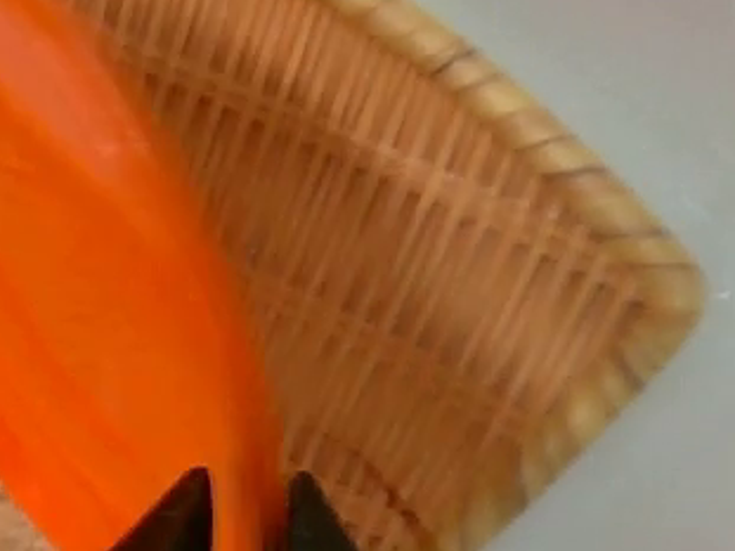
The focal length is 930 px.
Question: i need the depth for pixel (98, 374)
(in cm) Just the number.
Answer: 16.9

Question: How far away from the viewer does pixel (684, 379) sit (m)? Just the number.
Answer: 0.214

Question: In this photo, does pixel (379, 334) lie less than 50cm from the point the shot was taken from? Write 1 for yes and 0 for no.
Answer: 1

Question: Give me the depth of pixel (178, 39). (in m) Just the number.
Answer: 0.206

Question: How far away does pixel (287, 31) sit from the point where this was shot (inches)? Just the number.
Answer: 8.0

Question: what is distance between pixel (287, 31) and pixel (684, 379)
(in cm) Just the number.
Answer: 11.7

